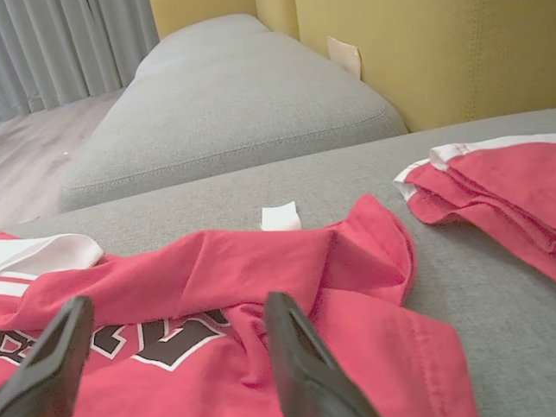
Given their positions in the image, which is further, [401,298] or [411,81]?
[411,81]

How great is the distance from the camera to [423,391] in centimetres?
17.0

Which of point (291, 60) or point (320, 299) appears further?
point (291, 60)

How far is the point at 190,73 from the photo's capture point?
3.517 feet

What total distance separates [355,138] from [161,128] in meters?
0.302

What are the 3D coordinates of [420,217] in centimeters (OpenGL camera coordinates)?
(8.9, -0.8, -30.4)

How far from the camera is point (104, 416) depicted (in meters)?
0.169

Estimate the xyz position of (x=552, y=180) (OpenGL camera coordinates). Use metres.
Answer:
(0.143, 0.013, -0.267)

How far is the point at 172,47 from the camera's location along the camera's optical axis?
185.5 centimetres

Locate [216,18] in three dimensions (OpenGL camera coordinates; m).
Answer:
(-0.371, 1.105, -2.652)

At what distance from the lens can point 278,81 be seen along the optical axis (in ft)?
2.769

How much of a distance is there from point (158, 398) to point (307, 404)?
0.116 metres

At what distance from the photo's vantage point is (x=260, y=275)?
0.209m

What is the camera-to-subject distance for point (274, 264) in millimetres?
213

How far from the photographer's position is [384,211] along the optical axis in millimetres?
271

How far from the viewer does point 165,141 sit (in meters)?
0.679

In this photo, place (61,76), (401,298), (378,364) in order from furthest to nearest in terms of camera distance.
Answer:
(61,76) > (401,298) > (378,364)

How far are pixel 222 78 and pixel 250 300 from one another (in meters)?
0.795

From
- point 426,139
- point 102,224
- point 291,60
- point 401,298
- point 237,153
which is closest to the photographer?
point 401,298

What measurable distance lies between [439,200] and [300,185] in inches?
4.48

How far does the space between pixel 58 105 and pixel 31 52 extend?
45.7 centimetres

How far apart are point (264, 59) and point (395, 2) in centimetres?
38.0

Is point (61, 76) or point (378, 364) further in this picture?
point (61, 76)
